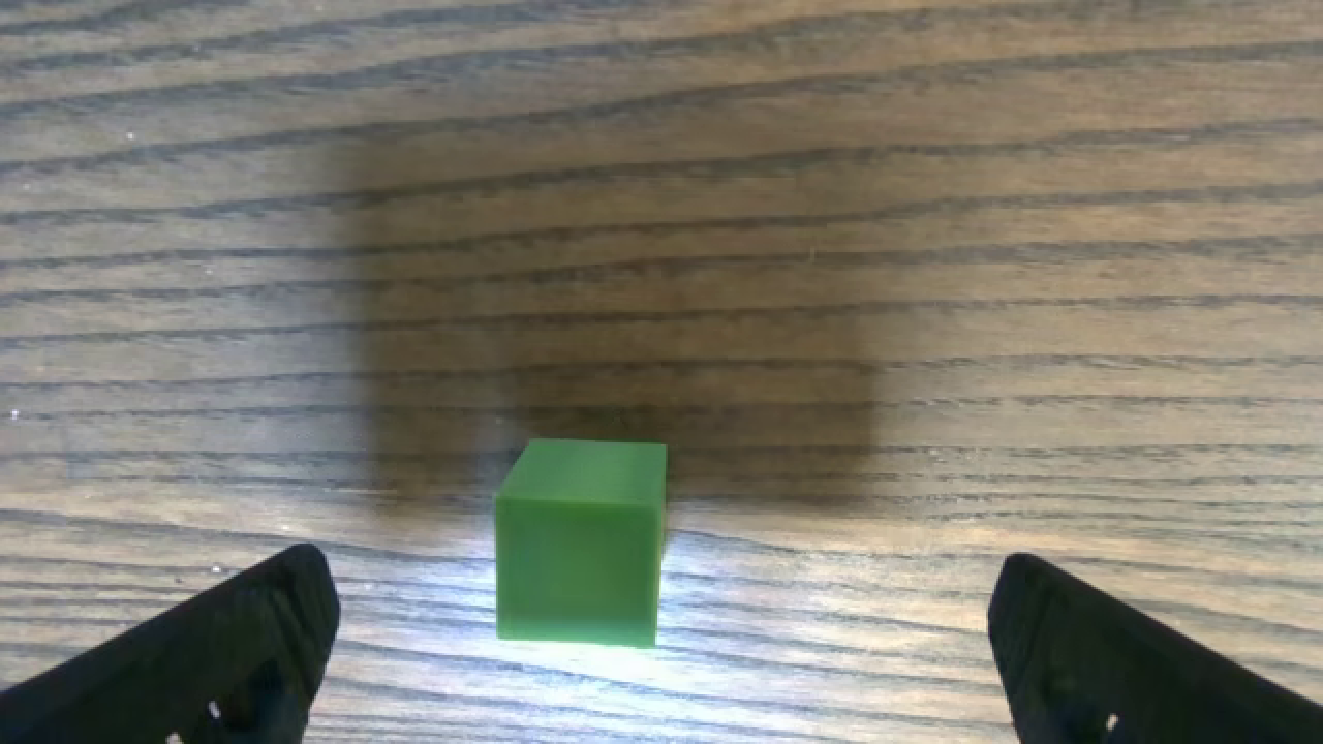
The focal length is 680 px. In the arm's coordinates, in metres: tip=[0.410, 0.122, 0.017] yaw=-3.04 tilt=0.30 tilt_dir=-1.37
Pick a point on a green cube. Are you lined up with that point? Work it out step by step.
Green cube: pixel (581, 499)
Where the gripper would land: (662, 565)
Offset right in the picture ~ -0.013 m
Offset up in the picture ~ 0.010 m
Picture right, in the arm's axes = (cos(yaw), sin(yaw)) = (cos(-3.04), sin(-3.04)) = (-0.995, -0.101)
Picture up, in the arm's axes = (-sin(yaw), cos(yaw)) = (0.101, -0.995)
Move = offset right * picture right + offset up * picture up = -0.013 * (-0.995, -0.101) + 0.010 * (0.101, -0.995) = (0.014, -0.009) m
Goal = tip + move = (0.410, 0.122) + (0.014, -0.009) = (0.424, 0.113) m
Length of the move = sqrt(0.014**2 + (-0.009)**2) = 0.017 m
Lined up (within 0.02 m)? 0.017 < 0.02, so yes
